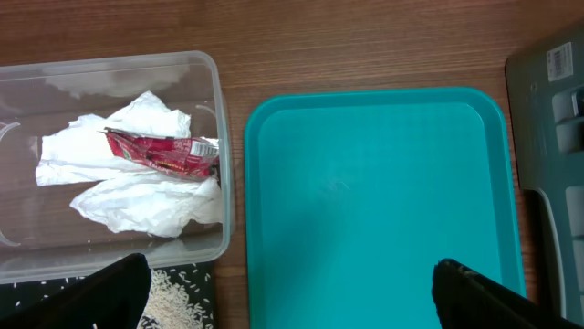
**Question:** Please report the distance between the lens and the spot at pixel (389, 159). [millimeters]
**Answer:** Around 354 millimeters.

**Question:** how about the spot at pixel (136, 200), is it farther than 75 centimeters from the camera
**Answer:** Nope.

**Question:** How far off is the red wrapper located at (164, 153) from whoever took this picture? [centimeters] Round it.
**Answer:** Around 32 centimeters.

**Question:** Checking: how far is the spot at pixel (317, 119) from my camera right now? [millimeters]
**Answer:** Around 359 millimeters.

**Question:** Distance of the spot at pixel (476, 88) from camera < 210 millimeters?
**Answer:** Nope.

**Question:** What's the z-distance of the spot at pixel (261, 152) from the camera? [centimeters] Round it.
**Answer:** Around 36 centimeters.

